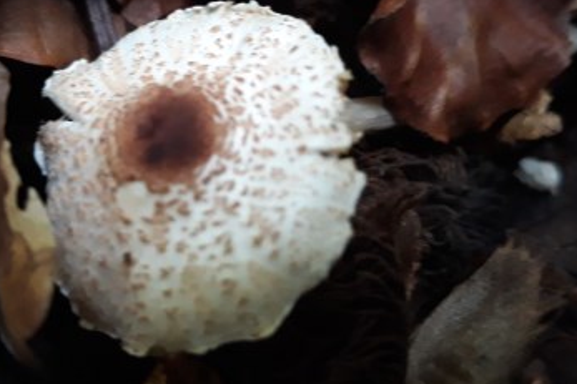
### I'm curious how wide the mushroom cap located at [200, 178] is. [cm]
3.8 cm

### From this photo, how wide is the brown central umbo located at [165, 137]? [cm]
1.4 cm

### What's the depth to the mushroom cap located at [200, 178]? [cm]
18.3 cm

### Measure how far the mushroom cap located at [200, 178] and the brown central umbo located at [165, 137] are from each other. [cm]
0.7 cm

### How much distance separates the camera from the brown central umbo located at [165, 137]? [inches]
7.3 in

